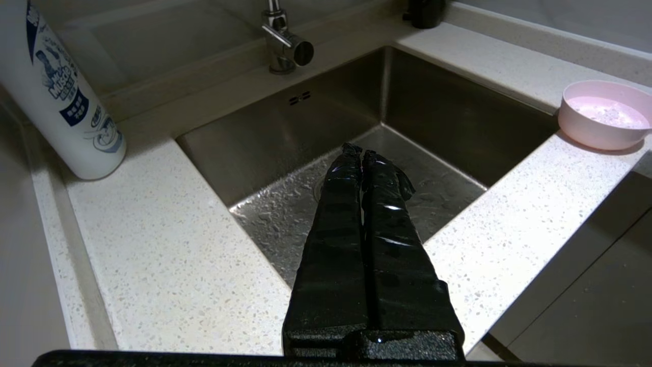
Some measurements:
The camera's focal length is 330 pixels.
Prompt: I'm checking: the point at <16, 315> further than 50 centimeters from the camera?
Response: Nope.

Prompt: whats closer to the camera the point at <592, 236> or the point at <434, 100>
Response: It looks like the point at <592, 236> is nearer.

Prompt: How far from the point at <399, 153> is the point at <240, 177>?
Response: I get 36.4 centimeters.

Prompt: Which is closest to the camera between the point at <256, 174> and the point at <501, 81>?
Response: It's the point at <501, 81>.

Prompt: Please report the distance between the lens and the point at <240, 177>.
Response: Depth: 64.2 centimeters.

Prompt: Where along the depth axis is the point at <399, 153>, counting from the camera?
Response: It's 76.9 centimeters away.

